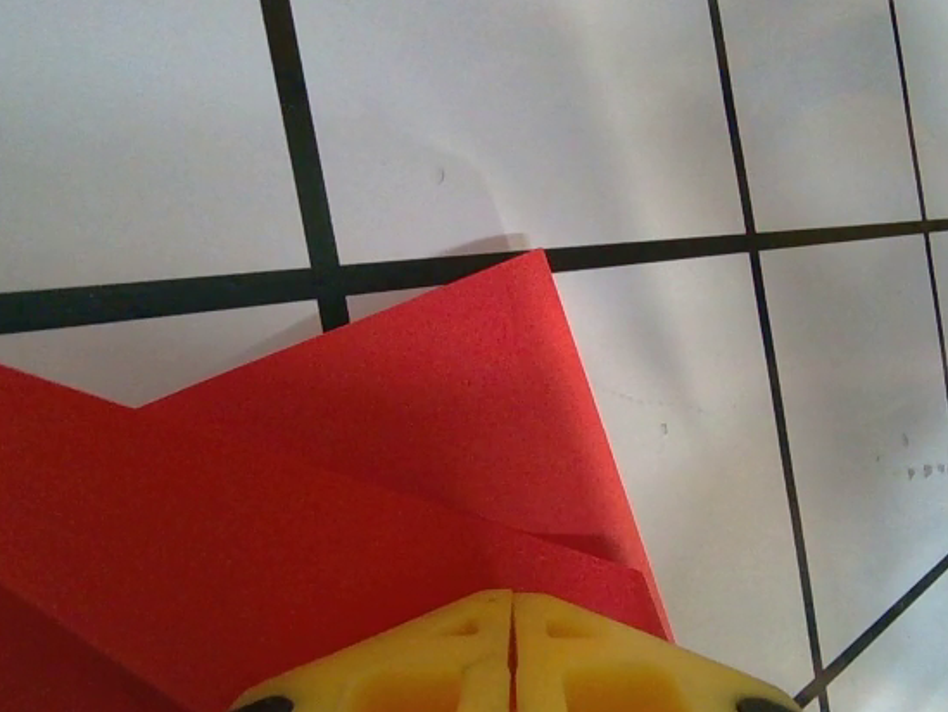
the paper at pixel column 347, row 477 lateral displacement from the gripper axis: left 2cm
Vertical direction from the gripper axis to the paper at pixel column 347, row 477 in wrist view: up
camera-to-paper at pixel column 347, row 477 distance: 8cm
